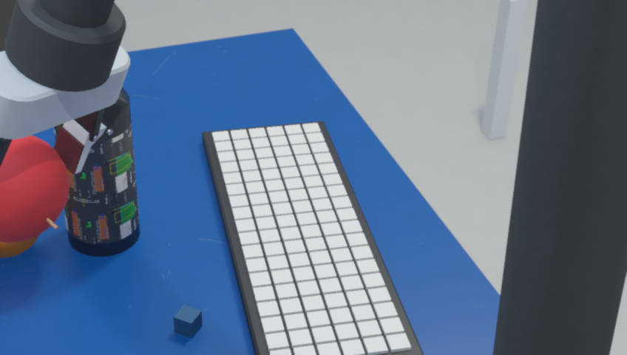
Seen from the camera, the cube at [188, 321] lies at a depth of eighty-four centimetres.
The direct distance between the cube at [188, 321] and the keyboard at [303, 245] works out to fourteen centimetres.
The spot at pixel [247, 143] sits one hundred six centimetres from the camera.
Measured from the camera, the keyboard at [303, 245] is ninety-three centimetres away.
Of the pair the spot at pixel [517, 125] and the spot at pixel [196, 94], the one farther out is the spot at pixel [517, 125].
The camera sees the spot at pixel [244, 141] at a depth of one hundred six centimetres.
The spot at pixel [332, 175] is at a depth of one hundred two centimetres.
